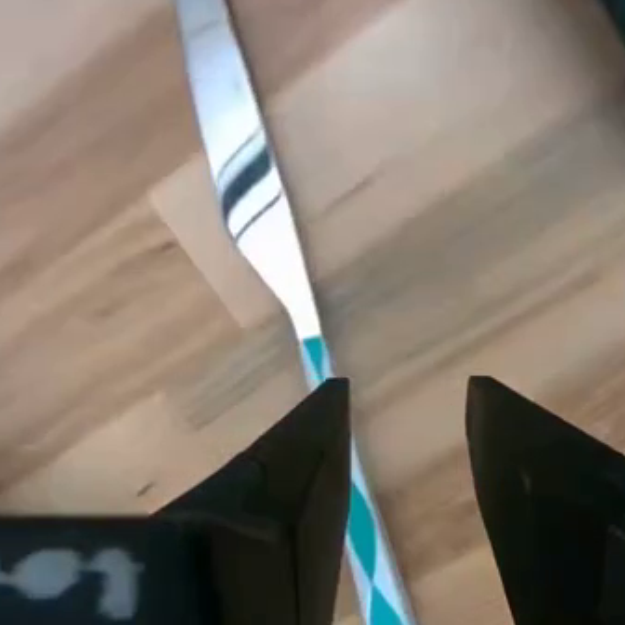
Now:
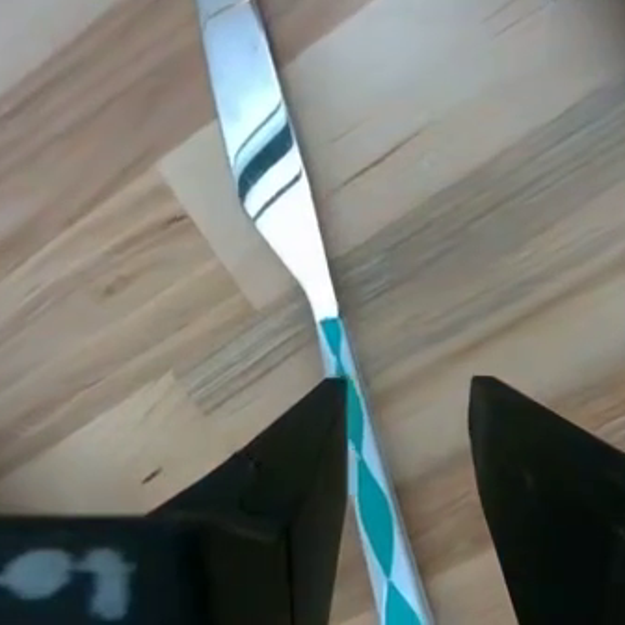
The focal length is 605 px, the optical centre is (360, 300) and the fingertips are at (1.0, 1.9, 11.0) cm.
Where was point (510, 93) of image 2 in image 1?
[477, 126]
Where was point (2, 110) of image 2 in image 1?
[3, 143]
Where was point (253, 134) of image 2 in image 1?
[235, 155]
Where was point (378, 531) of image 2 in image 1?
[361, 537]
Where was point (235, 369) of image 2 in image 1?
[223, 386]
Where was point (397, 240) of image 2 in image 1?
[374, 263]
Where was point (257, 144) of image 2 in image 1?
[238, 164]
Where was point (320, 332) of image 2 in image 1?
[303, 350]
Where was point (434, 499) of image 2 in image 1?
[414, 506]
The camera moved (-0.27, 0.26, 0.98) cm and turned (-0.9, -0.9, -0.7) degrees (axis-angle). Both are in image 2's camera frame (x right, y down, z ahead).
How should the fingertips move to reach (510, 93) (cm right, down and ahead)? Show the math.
In image 1: (477, 126)
Lens distortion: small
With the camera's turn undone = (477, 126) rotated by (0.9, 0.9, 0.7) degrees = (490, 117)
Shift in y = 117 − 93 = 24 px
Pixels from centre = 117 − 300 = -183 px
Depth = (focal length × move down − pixels from centre × move ahead) / shift = (605 × 0.26 − (-183) × 0.98) / 24 = (157.3 − (-179.34)) / 24 = 336.64 / 24 = 14.0 cm
Right of the camera = (x − centre x) × depth / focal length = (510 − 360) × 14.0 / 605 = 3.5 cm
Down from the camera = (y − centre y) × depth / focal length = (93 − 300) × 14.0 / 605 = -4.8 cm
Offset = (right, down, depth) − fingertips = (3.5, -4.8, 14.0) − (1.0, 1.9, 11.0) = (2.5, -6.7, 3.0) cm
Between the fingers? no
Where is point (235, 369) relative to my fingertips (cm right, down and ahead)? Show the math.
In image 1: (223, 386)
Lens distortion: small
With the camera's turn undone = (223, 386) rotated by (0.9, 0.9, 0.7) degrees = (232, 374)
Shift in y = 374 − 369 = 5 px, too small to triangulate
Depth by eye ≈ 15.7 cm
Right of the camera = (x − centre x) × depth / focal length = (235 − 360) × 15.7 / 605 = -3.2 cm
Down from the camera = (y − centre y) × depth / focal length = (369 − 300) × 15.7 / 605 = 1.8 cm
Offset = (right, down, depth) − fingertips = (-3.2, 1.8, 15.7) − (1.0, 1.9, 11.0) = (-4.2, -0.1, 4.7) cm
Between the fingers? no
